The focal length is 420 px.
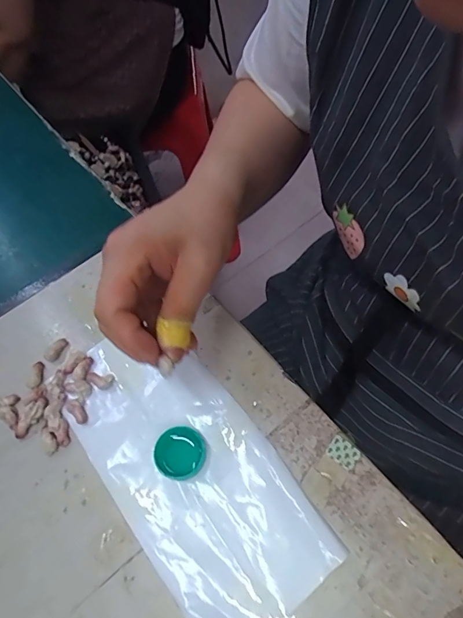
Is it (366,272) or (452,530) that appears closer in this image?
(366,272)

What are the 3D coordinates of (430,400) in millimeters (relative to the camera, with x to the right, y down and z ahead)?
(170, 78, 357)

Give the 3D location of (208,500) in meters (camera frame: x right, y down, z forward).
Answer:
(-0.015, 0.120, 0.263)

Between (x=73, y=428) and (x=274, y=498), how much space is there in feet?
0.471

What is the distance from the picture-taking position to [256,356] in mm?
306

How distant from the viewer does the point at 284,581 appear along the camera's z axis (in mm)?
239

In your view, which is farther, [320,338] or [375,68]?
[320,338]

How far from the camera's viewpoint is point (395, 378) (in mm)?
371

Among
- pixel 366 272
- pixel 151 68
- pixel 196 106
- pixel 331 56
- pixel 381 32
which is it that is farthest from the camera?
pixel 196 106

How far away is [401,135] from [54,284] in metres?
0.281

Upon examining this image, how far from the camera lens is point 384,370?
1.229 ft

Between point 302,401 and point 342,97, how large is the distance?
0.673 ft

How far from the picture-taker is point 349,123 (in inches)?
10.91

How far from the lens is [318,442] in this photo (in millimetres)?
274

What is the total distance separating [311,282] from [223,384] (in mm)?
223

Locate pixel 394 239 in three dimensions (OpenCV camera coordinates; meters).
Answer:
(0.104, -0.045, 0.267)

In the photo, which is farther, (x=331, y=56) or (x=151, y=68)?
(x=151, y=68)

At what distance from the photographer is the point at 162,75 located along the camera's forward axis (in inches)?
29.14

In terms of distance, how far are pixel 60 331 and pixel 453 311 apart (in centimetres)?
27.8

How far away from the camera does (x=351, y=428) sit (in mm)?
403

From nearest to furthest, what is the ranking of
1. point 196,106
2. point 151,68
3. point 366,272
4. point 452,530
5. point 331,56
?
point 331,56 → point 366,272 → point 452,530 → point 151,68 → point 196,106

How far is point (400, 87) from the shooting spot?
0.239 metres

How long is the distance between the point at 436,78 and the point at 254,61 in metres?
0.199
